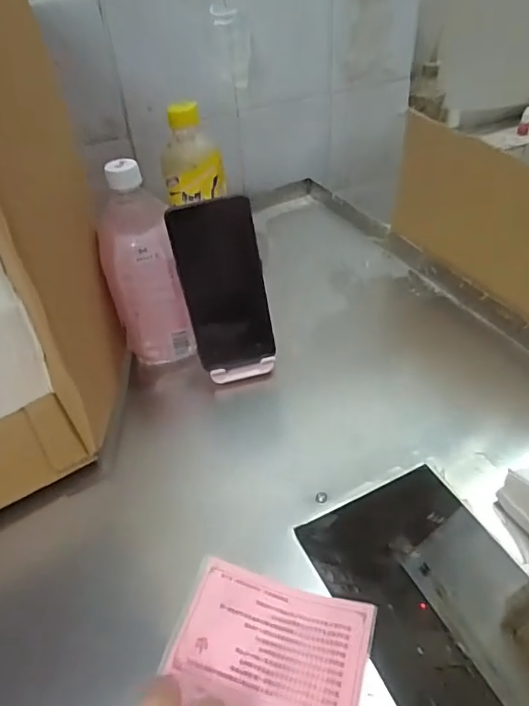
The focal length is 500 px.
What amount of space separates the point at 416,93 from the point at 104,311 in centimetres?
78.4

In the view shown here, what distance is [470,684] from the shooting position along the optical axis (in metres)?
0.415

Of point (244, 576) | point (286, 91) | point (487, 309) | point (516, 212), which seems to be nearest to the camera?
point (244, 576)

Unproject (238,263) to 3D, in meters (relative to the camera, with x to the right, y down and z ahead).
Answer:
(-0.024, -0.083, 0.468)

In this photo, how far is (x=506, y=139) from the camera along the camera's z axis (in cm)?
101.1

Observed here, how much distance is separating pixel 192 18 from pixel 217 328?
40.7cm

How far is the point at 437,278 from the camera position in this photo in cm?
59.5

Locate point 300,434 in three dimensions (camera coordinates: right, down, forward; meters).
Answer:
(0.036, 0.083, 0.512)

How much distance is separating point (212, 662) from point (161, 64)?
2.137 ft

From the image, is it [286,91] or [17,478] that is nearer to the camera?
[17,478]

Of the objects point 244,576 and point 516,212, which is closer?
point 244,576

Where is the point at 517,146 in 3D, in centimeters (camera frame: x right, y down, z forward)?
(50.4, -41.2, 100.4)

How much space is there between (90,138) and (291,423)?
0.442 meters

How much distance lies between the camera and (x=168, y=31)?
61.7 centimetres

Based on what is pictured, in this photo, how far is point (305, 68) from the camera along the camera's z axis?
71.7cm

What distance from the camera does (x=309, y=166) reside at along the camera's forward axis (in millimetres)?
807

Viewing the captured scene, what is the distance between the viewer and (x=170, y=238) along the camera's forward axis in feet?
1.459

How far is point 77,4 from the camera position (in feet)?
1.829

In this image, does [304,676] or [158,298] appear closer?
[304,676]

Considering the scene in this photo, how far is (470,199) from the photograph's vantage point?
0.510m

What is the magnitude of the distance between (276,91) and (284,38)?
65mm

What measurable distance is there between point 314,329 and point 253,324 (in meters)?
0.087

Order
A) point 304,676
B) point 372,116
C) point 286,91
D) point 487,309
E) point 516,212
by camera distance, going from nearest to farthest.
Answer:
point 304,676
point 516,212
point 487,309
point 286,91
point 372,116
